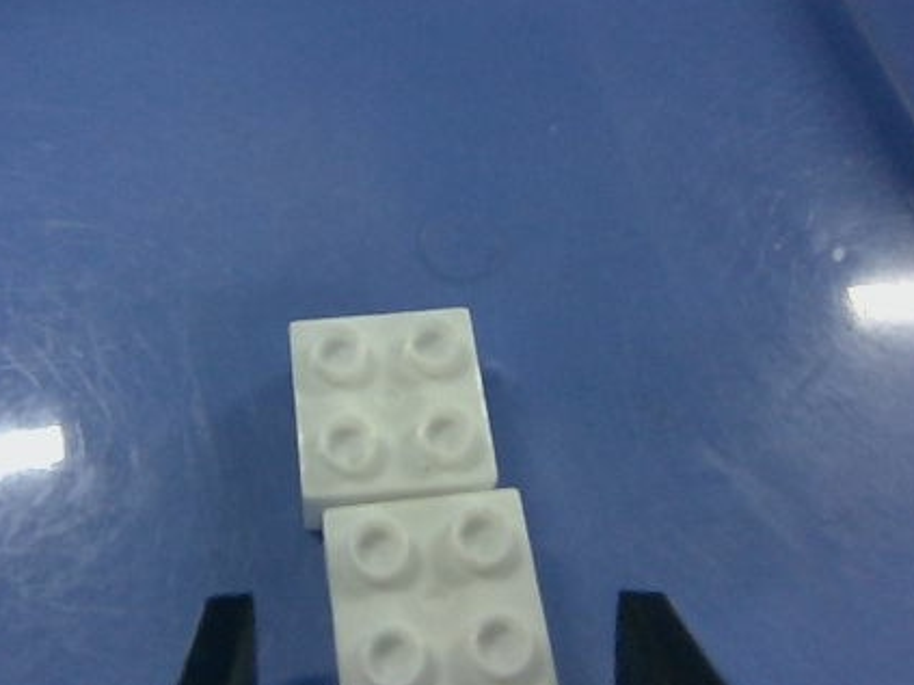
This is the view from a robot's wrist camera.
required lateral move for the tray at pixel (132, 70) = left
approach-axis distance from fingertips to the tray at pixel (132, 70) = 80 millimetres
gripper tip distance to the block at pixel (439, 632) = 8 millimetres
